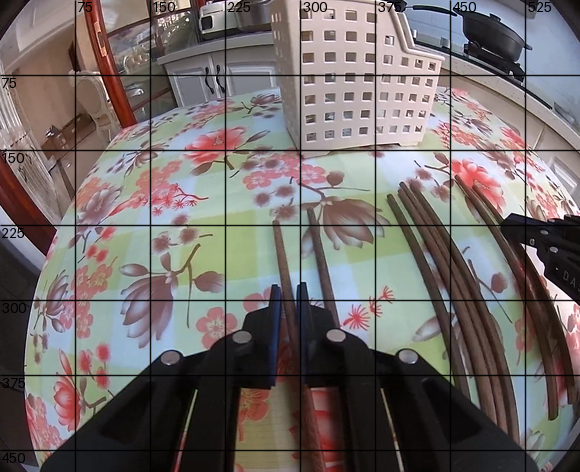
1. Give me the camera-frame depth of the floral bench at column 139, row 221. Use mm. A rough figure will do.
Its depth is about 183 millimetres.
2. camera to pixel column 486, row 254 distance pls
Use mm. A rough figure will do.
About 135 millimetres.
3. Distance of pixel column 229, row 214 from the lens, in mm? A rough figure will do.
It's about 176 millimetres away.
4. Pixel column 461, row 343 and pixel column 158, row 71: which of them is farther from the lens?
Pixel column 158, row 71.
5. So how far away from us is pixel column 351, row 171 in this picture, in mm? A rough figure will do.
I'd say 195 millimetres.
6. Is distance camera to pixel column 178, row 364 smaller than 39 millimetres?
nope
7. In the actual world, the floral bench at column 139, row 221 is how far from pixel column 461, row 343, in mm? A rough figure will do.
roughly 268 millimetres
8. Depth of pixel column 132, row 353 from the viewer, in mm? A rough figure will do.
I'd say 113 millimetres.
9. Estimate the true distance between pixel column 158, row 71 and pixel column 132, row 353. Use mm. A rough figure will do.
Roughly 1487 millimetres in a straight line.
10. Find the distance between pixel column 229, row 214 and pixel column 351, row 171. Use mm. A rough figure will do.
Roughly 111 millimetres in a straight line.
